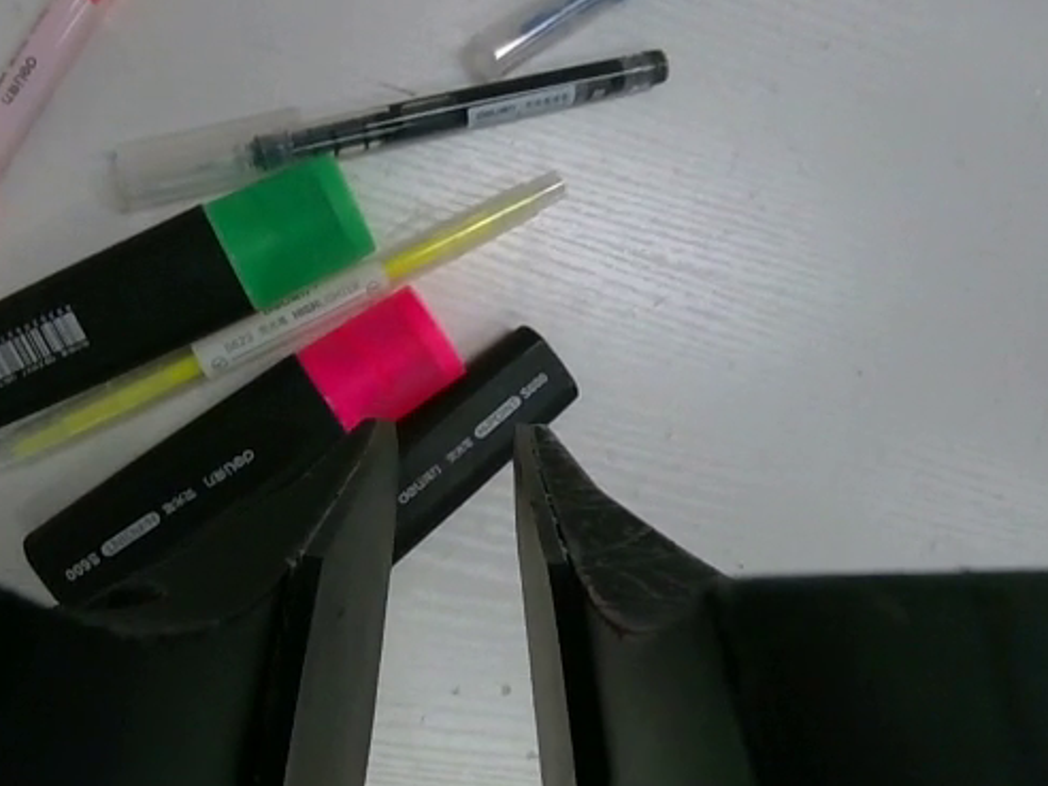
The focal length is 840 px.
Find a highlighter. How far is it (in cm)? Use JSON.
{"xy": [239, 252], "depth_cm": 18.5}
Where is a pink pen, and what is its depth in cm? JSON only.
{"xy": [37, 69], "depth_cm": 18.2}
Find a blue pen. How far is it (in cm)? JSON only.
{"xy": [505, 47], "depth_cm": 21.4}
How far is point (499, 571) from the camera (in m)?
0.22
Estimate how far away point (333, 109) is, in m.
0.21
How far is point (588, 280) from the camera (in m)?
0.22
